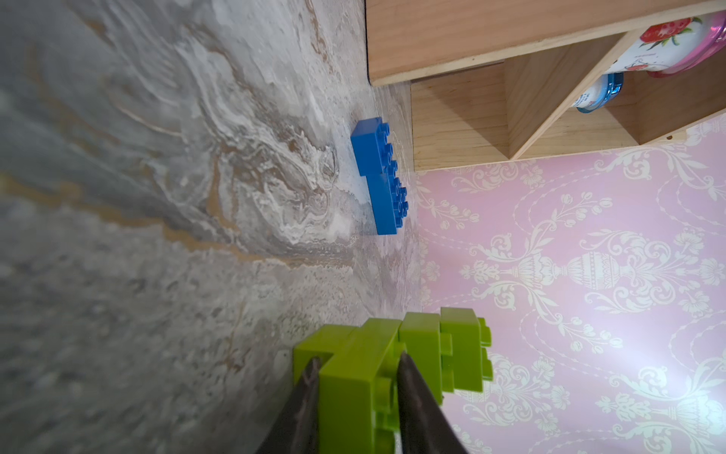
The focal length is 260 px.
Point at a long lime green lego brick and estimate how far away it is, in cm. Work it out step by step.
Position in the image: (356, 405)
Endpoints: (320, 384), (395, 388)
Size in the image = √((395 - 320)² + (388 - 384)²) = 75 px
Physical size ≈ 2.4 cm
Distance from the camera = focal length · physical size / size in the image = 260 · 2.4 / 75 = 8.3 cm
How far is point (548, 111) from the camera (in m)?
0.341
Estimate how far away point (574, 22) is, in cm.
19.0
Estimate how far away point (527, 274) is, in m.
0.624
